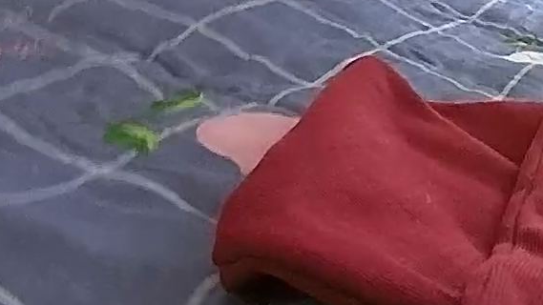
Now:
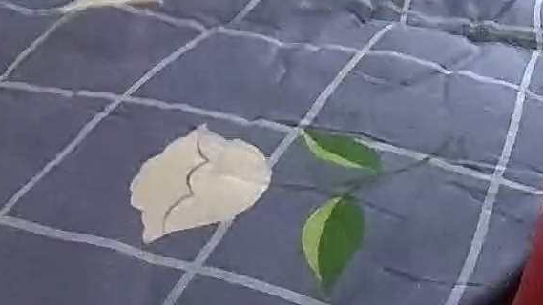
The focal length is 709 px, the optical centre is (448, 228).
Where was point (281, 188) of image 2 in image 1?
out of view
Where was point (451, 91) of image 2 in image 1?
out of view
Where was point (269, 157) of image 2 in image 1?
out of view
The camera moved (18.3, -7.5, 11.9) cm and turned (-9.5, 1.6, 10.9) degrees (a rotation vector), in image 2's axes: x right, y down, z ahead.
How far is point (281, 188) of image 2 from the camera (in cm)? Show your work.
Match in image 1: out of view, so can't triangulate
Estimated depth ≈ 21.1 cm
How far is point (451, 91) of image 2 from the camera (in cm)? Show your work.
Match in image 1: out of view, so can't triangulate
Estimated depth ≈ 27.5 cm
